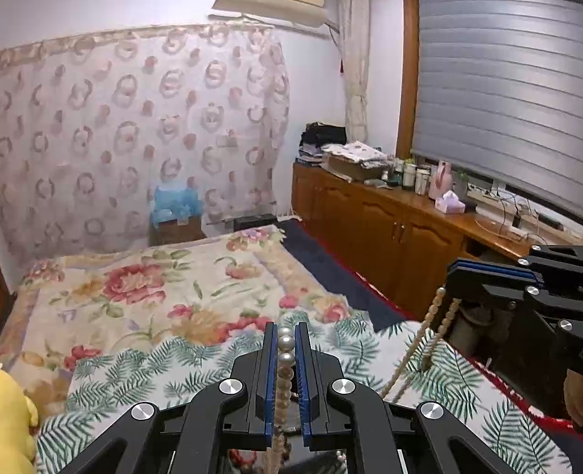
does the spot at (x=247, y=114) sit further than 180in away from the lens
nope
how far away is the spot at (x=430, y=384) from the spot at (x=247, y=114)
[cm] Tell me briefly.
distance from the spot at (x=247, y=114) to the spot at (x=430, y=384) is roughly 205.1cm
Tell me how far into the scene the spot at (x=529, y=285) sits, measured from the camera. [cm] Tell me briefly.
The z-distance from the camera to the spot at (x=529, y=285) is 10.9cm.
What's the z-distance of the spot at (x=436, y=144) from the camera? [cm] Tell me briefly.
The spot at (x=436, y=144) is at a depth of 170.6cm.
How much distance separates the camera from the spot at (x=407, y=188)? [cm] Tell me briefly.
From where the picture was taken, the spot at (x=407, y=188) is about 175.8cm away.
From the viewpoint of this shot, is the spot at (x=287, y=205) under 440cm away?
yep
